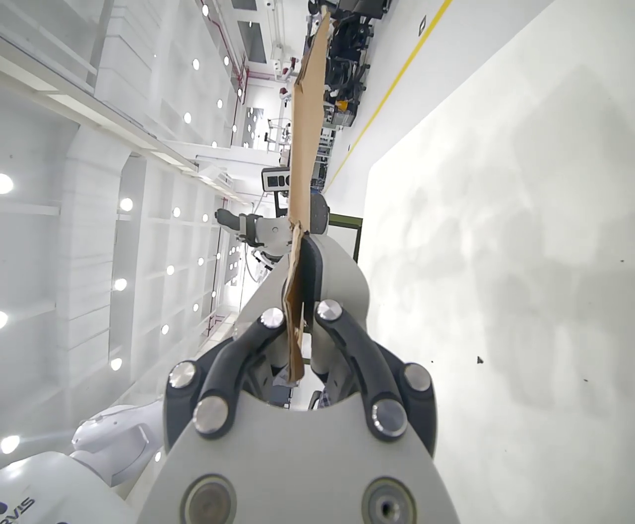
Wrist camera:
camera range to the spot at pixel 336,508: 4 cm
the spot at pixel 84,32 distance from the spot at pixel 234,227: 460 cm
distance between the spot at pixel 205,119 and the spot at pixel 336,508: 624 cm
